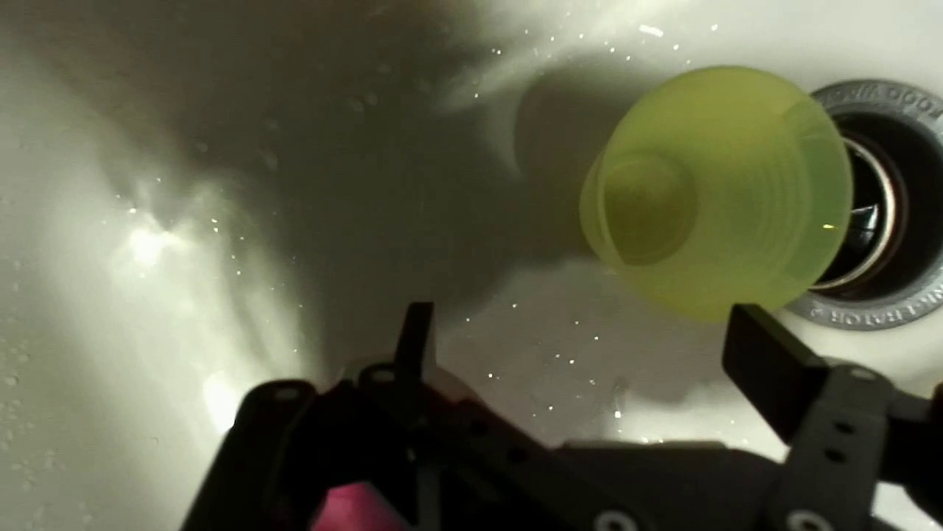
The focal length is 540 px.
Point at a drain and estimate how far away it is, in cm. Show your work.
Position in the image: (873, 318)
Edge pixels: (862, 330), (890, 81)
Apparent span = √((890 − 862)² + (330 − 81)²) = 251 px
Physical span ≈ 11.1 cm
Distance = focal length × physical span ÷ apparent span = 540 × 11.1 ÷ 251 = 23.9 cm
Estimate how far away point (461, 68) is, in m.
0.240
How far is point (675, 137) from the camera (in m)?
0.212
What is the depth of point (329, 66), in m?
0.240
